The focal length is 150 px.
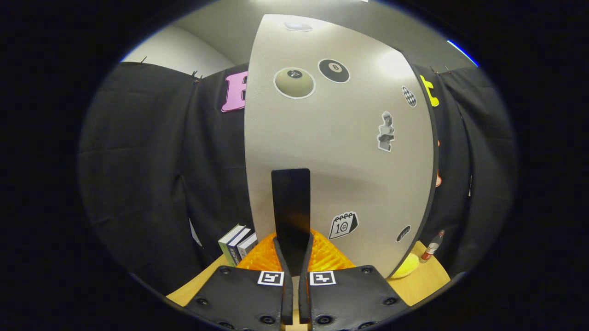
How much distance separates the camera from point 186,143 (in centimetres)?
72.9

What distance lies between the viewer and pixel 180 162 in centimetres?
73.9

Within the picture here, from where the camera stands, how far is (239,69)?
669 mm

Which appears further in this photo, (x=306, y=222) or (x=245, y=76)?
(x=245, y=76)

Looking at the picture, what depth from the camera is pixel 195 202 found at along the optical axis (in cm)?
76.3

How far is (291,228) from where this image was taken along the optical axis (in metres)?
0.123

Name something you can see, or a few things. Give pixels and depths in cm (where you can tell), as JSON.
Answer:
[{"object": "shoe cabinet door", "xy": [340, 151]}, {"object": "small bottle", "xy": [432, 247]}, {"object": "flat black handle", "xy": [291, 202], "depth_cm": 12.2}]

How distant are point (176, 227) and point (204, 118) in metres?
0.794

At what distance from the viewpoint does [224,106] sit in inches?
27.52

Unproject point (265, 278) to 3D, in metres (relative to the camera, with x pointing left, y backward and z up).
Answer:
(0.019, -0.064, -0.071)

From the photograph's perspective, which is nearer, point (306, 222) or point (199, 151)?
point (306, 222)

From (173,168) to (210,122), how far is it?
1.317 feet

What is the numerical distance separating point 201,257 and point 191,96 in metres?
1.331

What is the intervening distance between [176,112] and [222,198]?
700 mm

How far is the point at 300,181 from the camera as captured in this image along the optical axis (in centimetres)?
12.3

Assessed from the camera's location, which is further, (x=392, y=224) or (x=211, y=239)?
(x=211, y=239)

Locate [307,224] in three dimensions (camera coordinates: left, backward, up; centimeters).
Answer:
(-0.8, -12.6, -5.3)

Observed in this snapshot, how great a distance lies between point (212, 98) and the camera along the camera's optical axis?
69.7 cm
